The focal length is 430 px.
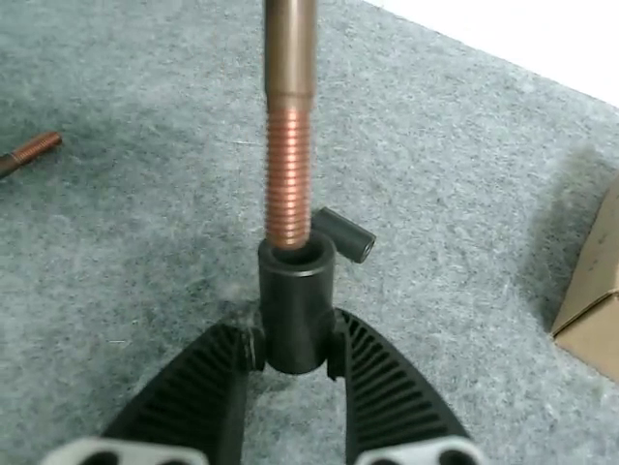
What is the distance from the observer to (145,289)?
213 millimetres

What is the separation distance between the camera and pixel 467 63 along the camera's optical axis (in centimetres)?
39.0

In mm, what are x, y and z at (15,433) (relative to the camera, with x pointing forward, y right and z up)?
(169, -120, -78)

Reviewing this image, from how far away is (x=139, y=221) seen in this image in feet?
0.776

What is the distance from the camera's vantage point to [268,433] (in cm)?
18.2

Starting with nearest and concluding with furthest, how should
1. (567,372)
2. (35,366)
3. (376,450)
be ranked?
1. (376,450)
2. (35,366)
3. (567,372)

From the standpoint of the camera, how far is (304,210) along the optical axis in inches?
3.82

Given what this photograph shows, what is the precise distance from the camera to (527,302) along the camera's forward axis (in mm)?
242

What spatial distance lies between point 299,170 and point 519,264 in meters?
0.209

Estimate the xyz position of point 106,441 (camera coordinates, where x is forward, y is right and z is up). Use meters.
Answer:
(0.073, -0.036, -0.035)

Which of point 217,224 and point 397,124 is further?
point 397,124

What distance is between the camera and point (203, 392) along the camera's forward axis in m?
0.090

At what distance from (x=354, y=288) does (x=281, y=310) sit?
0.129 metres

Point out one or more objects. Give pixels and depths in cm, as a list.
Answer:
- loose black sleeve (347,234): 23.5 cm
- upright black sleeve (295,305): 10.4 cm

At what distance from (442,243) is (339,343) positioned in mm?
162

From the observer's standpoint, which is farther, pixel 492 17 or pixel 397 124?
pixel 492 17

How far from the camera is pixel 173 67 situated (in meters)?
0.324

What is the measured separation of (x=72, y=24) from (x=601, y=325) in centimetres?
40.6
